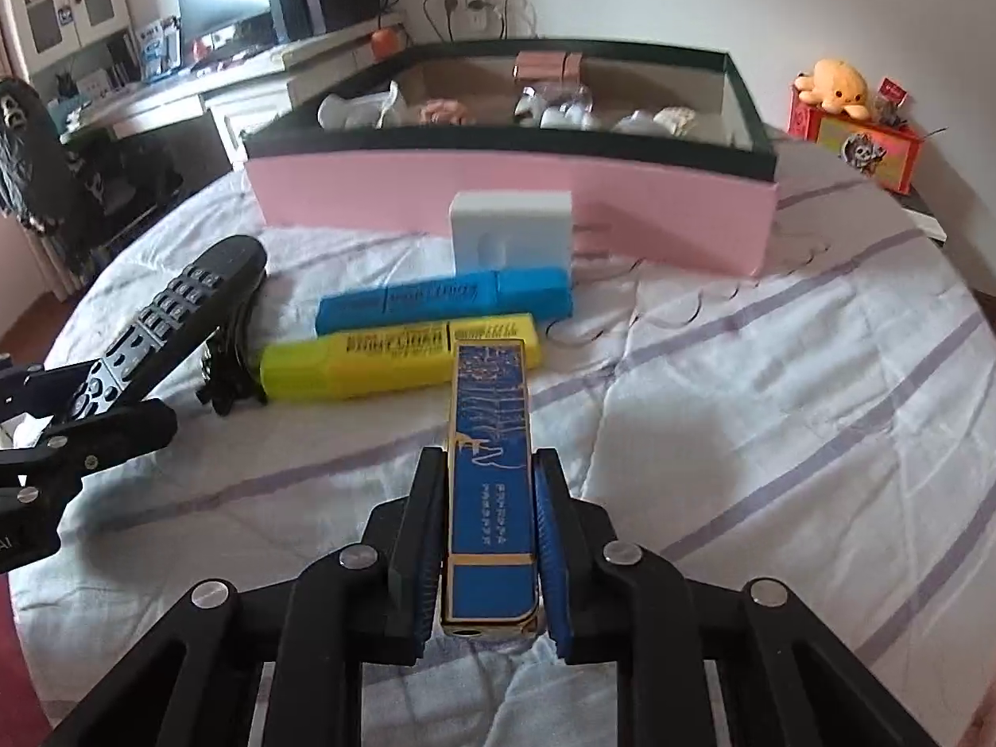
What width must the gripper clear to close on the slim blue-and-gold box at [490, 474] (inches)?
The slim blue-and-gold box at [490, 474]: about 0.7 inches.
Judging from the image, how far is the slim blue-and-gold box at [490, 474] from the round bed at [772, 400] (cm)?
About 10.2 centimetres, straight-line.
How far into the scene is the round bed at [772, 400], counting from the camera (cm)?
Estimated at 14.2 centimetres.
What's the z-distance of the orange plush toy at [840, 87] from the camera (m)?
0.758 metres from the camera.
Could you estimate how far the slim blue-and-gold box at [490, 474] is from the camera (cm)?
Estimated at 10.2 centimetres.
